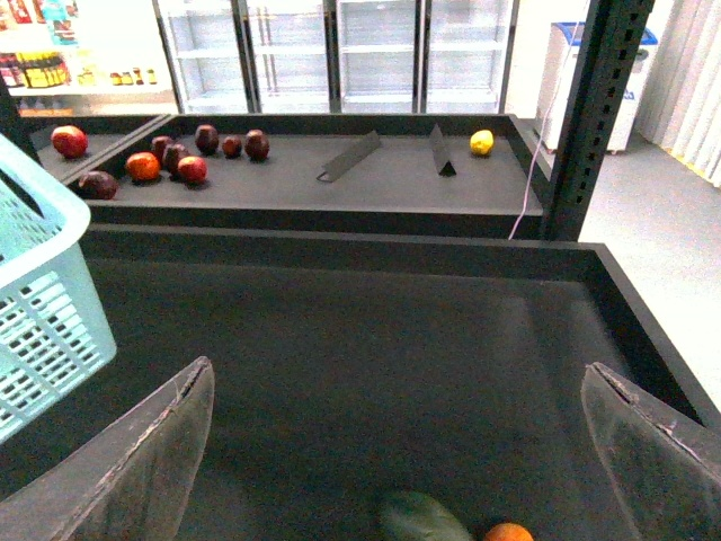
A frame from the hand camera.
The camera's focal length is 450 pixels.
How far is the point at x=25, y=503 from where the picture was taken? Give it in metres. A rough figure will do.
around 0.06 metres
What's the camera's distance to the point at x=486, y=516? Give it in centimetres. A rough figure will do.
around 48 centimetres
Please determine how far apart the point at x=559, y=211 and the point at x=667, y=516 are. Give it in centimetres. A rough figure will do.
around 82 centimetres
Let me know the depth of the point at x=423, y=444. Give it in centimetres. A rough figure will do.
around 55 centimetres
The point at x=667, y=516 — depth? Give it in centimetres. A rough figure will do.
around 8 centimetres
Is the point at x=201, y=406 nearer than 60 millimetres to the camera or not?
no
